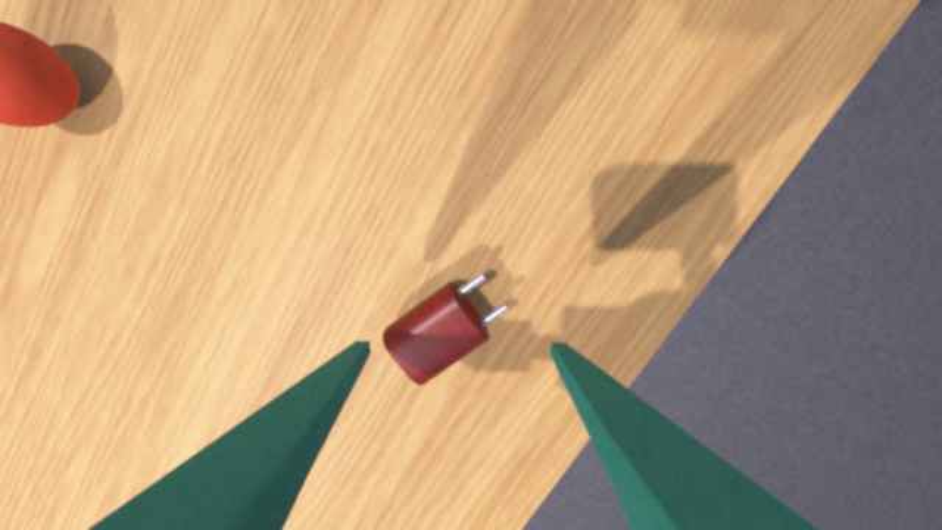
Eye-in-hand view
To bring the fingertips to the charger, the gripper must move 0.010 m to the left, 0.002 m up and 0.012 m forward.
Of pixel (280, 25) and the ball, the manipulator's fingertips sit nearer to pixel (280, 25).
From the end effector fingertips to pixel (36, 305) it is 0.227 m.
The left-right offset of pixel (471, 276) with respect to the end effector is 0.005 m to the right.
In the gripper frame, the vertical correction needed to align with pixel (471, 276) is 0.022 m up.
